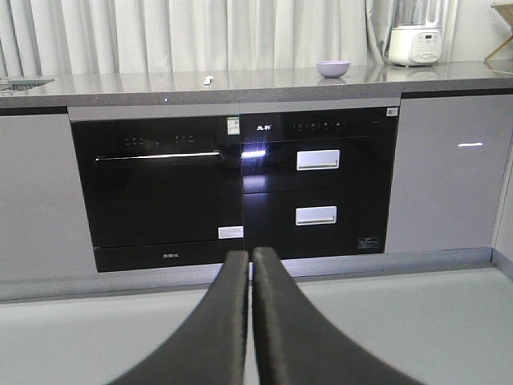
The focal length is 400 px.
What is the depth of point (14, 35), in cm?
184.0
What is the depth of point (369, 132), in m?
1.496
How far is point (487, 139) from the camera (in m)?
1.534
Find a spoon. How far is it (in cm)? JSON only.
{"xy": [208, 79], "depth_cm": 156.8}
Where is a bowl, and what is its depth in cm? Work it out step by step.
Pixel: (333, 68)
Opposite edges: (317, 69), (348, 69)
Apparent span = 348 - 317 = 31 px
Physical span: about 11.4 cm
Depth = focal length * physical span / apparent span = 400 * 11.4 / 31 = 147.1 cm
